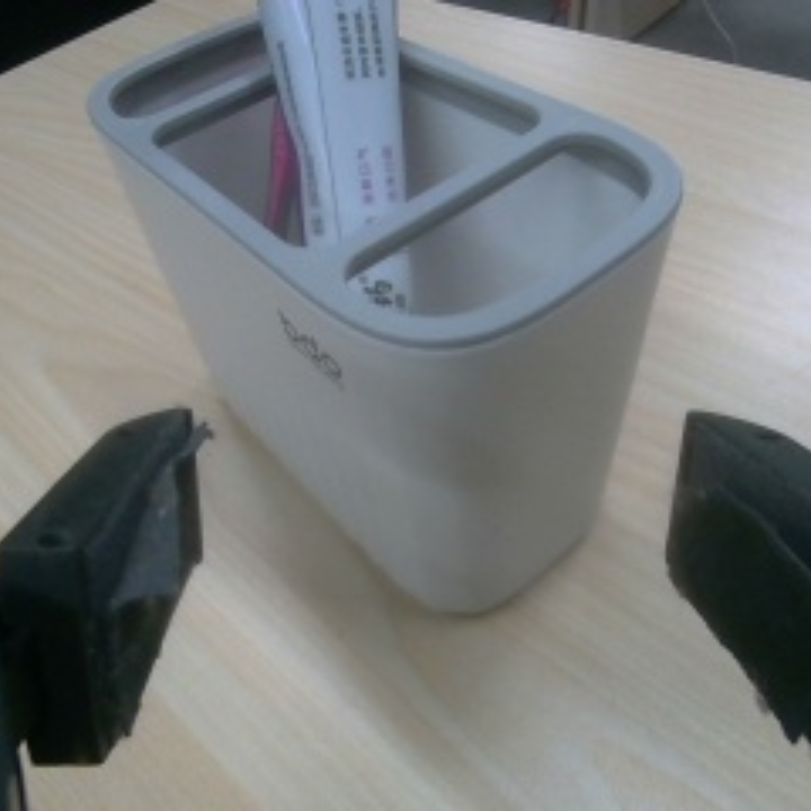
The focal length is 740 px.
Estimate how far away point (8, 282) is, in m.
0.34
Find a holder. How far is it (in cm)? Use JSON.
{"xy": [397, 339], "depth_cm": 12.5}
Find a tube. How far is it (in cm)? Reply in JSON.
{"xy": [339, 103], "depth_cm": 18.1}
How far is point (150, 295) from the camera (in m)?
0.32
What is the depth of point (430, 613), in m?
0.21
